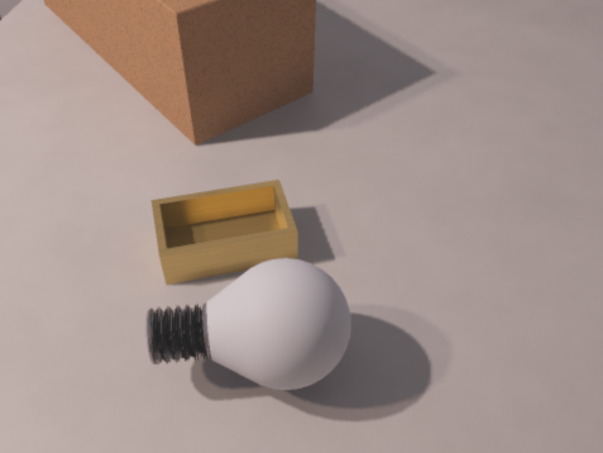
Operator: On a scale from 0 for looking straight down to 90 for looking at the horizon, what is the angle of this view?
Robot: 44 deg
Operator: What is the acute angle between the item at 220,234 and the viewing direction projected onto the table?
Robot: 75 deg
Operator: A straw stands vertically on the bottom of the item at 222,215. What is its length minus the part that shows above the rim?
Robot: 1.9 centimeters
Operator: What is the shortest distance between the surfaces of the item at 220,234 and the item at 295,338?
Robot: 3.1 centimeters
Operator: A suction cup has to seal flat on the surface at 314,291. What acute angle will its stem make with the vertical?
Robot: 25 deg
